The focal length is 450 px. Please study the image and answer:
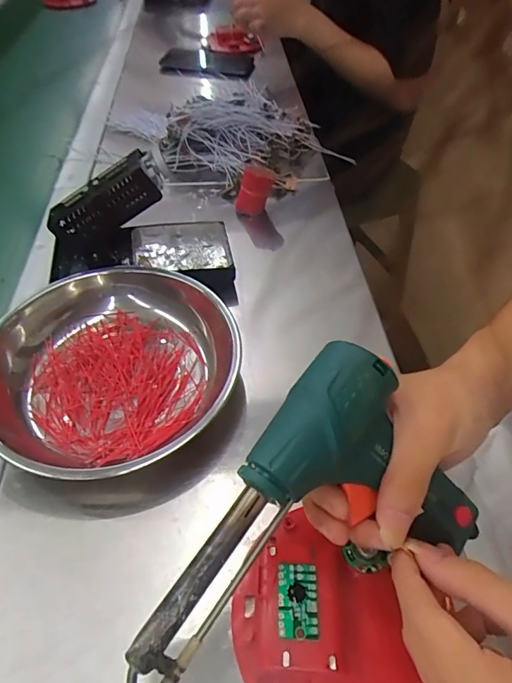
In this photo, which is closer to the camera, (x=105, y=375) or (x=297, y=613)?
(x=297, y=613)

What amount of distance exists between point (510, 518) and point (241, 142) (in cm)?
48.9

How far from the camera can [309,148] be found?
1.979ft

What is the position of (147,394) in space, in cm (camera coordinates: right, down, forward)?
(-8.3, 4.0, 34.5)

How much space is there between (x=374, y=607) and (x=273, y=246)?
1.290 ft

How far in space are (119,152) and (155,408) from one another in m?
0.414

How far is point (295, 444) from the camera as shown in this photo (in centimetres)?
21.2

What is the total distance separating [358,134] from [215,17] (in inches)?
21.05

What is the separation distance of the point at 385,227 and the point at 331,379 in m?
0.960

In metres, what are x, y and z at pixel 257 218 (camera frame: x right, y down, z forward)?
(0.001, -0.140, 0.511)

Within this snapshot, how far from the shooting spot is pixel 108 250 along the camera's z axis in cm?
41.8

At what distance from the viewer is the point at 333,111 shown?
946 mm

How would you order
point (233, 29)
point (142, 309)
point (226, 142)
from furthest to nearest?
point (233, 29)
point (226, 142)
point (142, 309)

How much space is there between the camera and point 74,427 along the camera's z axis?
332 mm

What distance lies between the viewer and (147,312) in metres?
0.399

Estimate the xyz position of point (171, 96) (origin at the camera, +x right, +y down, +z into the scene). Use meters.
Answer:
(-0.144, -0.419, 0.767)

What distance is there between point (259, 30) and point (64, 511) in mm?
819

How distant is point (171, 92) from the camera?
30.25 inches

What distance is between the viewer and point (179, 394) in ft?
1.160

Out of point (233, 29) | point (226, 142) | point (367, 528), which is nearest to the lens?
point (367, 528)

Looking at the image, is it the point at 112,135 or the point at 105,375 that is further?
the point at 112,135

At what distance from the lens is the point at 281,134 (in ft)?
1.900

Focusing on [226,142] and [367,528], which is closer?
[367,528]
